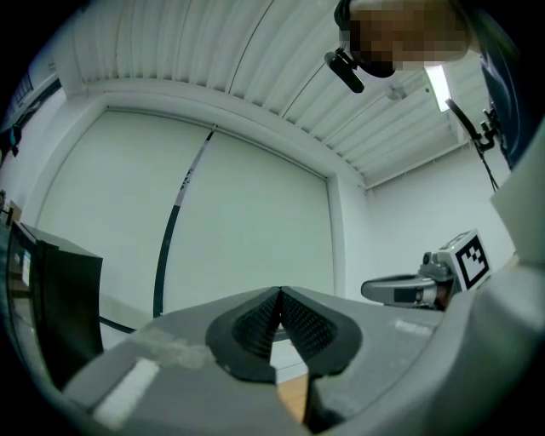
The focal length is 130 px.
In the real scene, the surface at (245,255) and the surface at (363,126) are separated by 2.10 metres, point to point.
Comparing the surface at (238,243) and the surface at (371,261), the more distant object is the surface at (371,261).
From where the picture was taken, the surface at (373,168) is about 1.89 metres away.
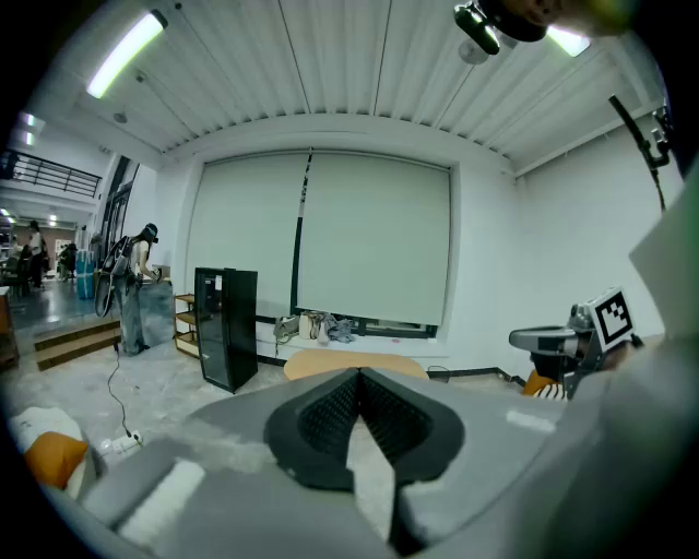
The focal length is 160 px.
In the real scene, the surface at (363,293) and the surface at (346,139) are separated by 1.72 metres, point to point.
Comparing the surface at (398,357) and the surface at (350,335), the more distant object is the surface at (350,335).
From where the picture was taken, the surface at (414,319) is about 1.74 metres away.
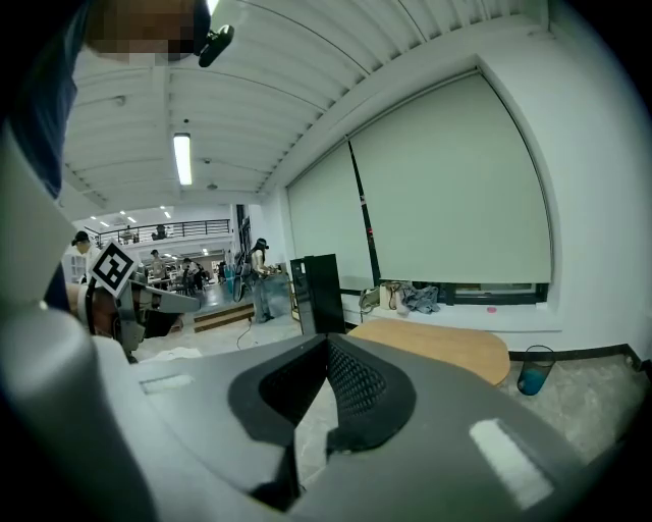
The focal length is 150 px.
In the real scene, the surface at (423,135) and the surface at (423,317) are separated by 1.70 metres, point to point.
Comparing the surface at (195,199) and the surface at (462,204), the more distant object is the surface at (195,199).
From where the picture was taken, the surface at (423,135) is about 1.09 metres away.
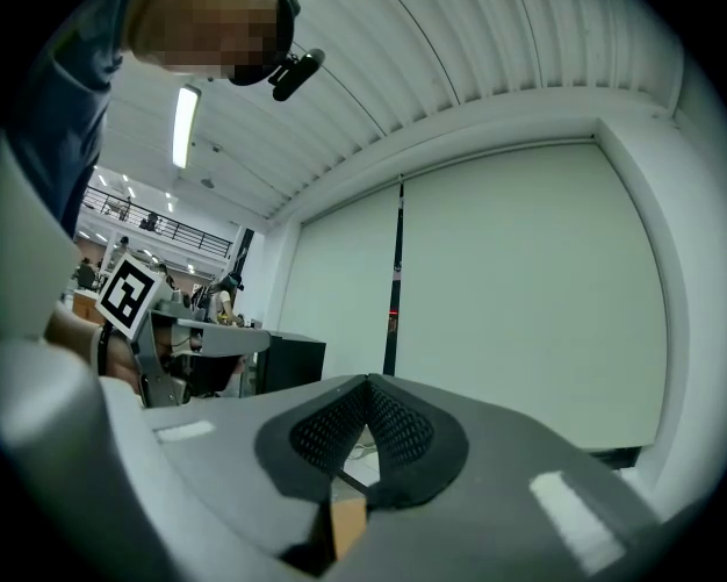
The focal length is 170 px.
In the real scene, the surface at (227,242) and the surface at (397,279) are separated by 7.98 metres, point to point.
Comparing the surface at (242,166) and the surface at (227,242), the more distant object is the surface at (227,242).
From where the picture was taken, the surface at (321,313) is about 1.75 metres away.
